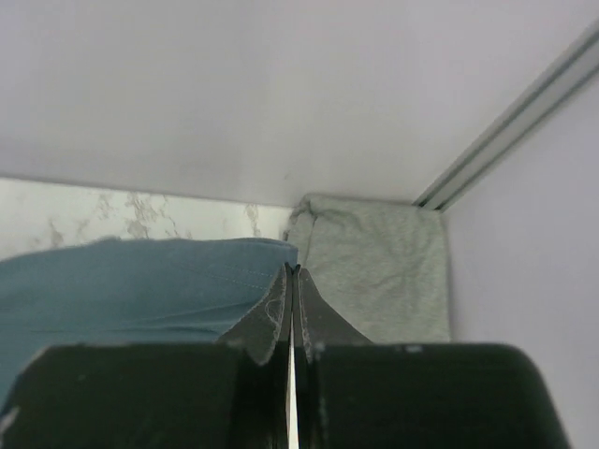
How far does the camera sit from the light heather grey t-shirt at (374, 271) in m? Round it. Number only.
0.48

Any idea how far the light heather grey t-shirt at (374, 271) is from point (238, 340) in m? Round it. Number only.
0.42

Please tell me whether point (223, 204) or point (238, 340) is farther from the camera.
point (223, 204)

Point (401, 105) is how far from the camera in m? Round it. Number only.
0.39

